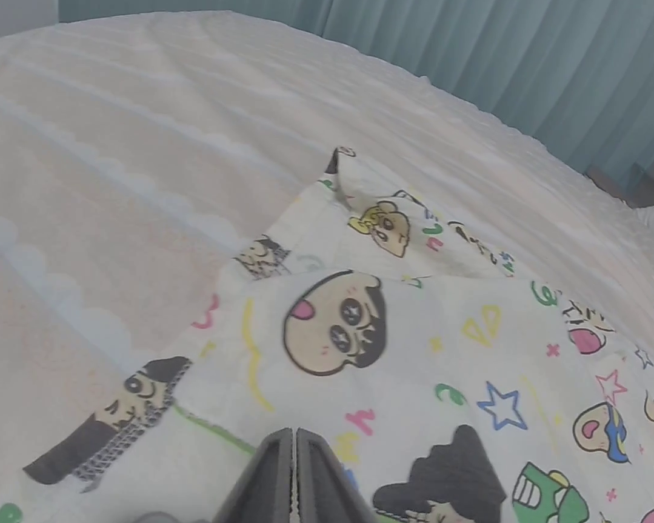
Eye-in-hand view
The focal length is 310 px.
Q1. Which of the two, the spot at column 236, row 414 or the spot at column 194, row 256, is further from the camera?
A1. The spot at column 194, row 256

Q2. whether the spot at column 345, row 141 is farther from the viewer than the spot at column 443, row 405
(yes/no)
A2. Yes

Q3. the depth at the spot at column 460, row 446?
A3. Around 10.7 cm

